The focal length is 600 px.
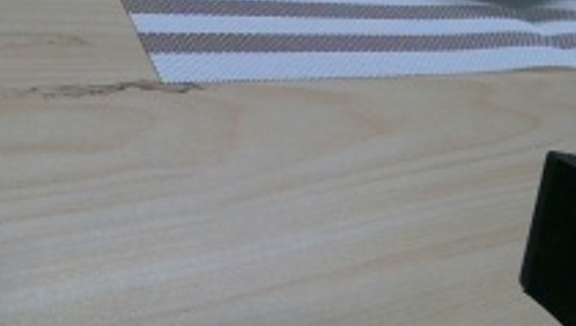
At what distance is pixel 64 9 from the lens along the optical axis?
19.1 centimetres

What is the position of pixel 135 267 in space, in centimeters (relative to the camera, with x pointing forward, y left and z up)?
(13.6, 3.6, -2.4)

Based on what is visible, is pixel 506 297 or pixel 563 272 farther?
pixel 506 297

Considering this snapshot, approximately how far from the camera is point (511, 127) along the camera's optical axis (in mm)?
245

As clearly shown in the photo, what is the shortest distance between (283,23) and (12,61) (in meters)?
0.11

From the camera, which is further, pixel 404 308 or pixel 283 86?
pixel 283 86

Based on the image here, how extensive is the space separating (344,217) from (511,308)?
0.05 metres

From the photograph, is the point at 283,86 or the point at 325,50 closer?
the point at 283,86

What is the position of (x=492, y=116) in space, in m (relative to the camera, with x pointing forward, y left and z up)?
(0.245, -0.077, 0.018)

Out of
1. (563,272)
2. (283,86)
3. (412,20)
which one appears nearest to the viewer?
(563,272)

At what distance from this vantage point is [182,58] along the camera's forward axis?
197 millimetres

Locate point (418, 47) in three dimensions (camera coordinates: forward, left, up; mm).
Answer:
(262, -54, 49)

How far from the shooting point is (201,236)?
0.491 feet

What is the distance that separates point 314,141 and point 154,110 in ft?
0.17

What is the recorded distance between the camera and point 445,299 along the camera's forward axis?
16.8 centimetres

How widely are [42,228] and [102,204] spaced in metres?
0.02

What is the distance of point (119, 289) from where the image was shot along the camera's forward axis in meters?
0.13

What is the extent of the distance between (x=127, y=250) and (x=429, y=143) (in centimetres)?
11.9

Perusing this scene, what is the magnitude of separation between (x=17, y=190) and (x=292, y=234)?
0.236 feet

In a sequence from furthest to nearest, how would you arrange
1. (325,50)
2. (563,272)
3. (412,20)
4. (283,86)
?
(412,20) → (325,50) → (283,86) → (563,272)

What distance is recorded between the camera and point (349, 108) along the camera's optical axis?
8.39 inches

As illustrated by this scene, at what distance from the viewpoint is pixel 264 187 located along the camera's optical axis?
6.71 inches

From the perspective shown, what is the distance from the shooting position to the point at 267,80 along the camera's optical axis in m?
0.21
